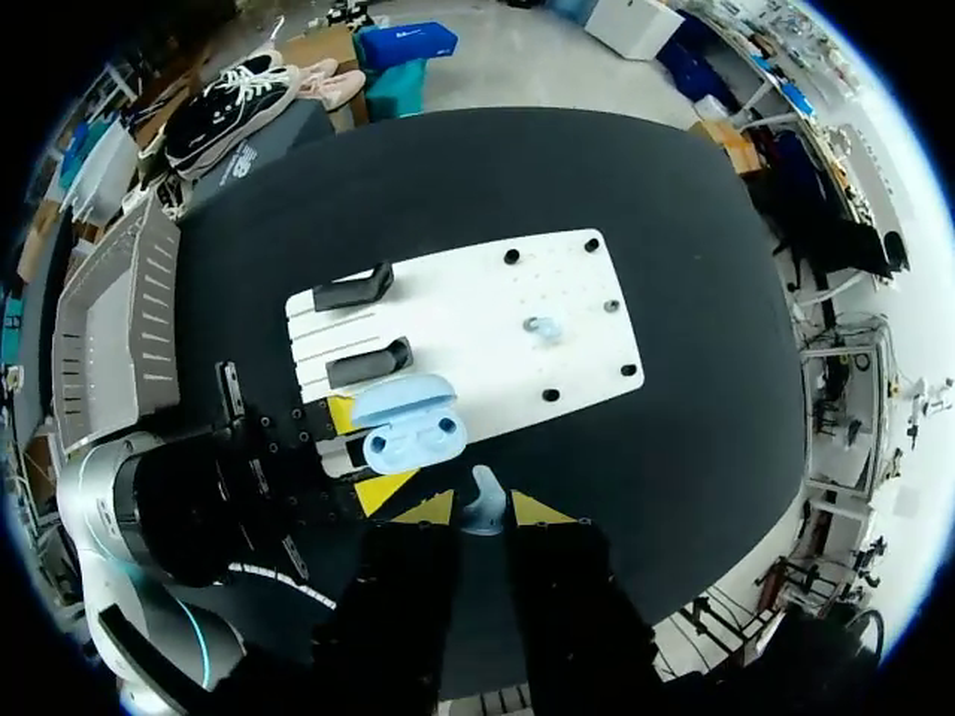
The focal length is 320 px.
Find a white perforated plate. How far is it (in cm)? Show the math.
Location: (463, 305)
Opposite edges: (440, 254), (486, 437)
Size in the image = sqrt((486 - 440)^2 + (437 - 254)^2) = 189 px
Actual size: about 15.8 cm
Distance = focal length * actual size / size in the image = 320 * 15.8 / 189 = 26.8 cm
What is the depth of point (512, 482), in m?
0.261
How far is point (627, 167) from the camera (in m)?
0.288
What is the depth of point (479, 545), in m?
0.258
